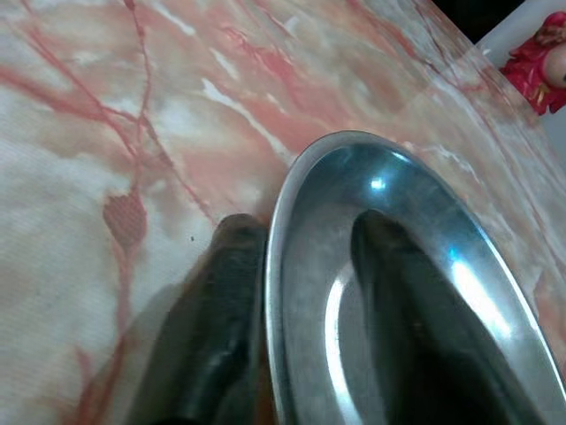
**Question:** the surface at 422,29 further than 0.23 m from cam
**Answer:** yes

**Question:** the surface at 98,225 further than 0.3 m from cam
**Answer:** no

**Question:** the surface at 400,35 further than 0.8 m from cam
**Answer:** no

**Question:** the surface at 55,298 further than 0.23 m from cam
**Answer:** no

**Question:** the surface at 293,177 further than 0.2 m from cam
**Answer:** no

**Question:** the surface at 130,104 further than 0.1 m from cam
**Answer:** yes

